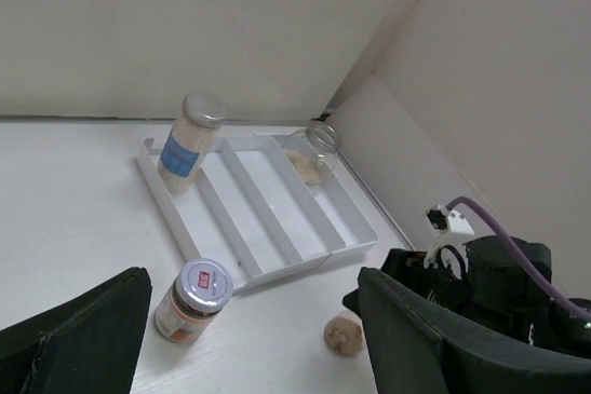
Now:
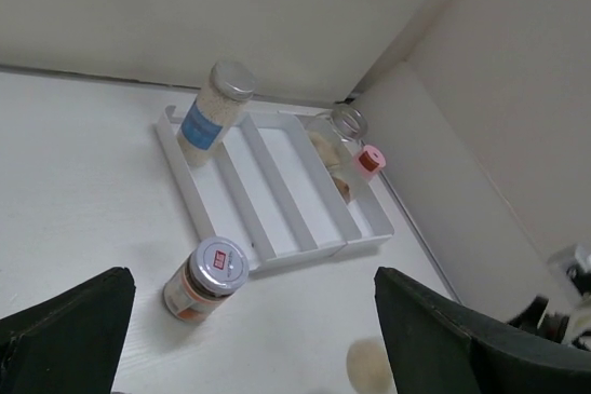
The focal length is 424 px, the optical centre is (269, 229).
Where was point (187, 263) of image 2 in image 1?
[173, 286]
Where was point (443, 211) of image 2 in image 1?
[425, 213]
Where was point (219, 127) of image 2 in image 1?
[196, 155]
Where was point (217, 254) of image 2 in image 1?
[201, 274]
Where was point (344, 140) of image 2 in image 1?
[320, 156]
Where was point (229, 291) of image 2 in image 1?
[216, 309]
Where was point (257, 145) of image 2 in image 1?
[236, 167]
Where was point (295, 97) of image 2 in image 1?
[271, 118]
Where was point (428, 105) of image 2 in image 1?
[399, 113]
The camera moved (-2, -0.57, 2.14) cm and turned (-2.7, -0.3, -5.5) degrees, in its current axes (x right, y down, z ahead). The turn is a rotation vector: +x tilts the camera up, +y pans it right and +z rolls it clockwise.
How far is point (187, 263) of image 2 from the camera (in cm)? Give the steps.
Same point in image 1: (173, 286)
Lens distortion: small
With the camera's turn undone = (173, 286) rotated by (2.7, 0.3, 5.5) degrees = (172, 256)
Shift in x = 172 - 187 = -15 px
Pixels from centre = 172 - 269 = -97 px
Depth = (focal length * move right - pixels from centre * move ahead) / shift = (424 * (-2) - (-97) * 2.14) / (-15) = (-848 - (-207.58)) / (-15) = -640.42 / (-15) = 42.7 cm
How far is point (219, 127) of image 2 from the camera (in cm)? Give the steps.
Same point in image 1: (196, 155)
Lens distortion: small
With the camera's turn undone = (196, 155) rotated by (2.7, 0.3, 5.5) degrees = (206, 128)
Shift in x = 206 - 219 = -13 px
Pixels from centre = 206 - 269 = -63 px
Depth = (focal length * move right - pixels from centre * move ahead) / shift = (424 * (-2) - (-63) * 2.14) / (-13) = (-848 - (-134.82)) / (-13) = -713.18 / (-13) = 54.9 cm
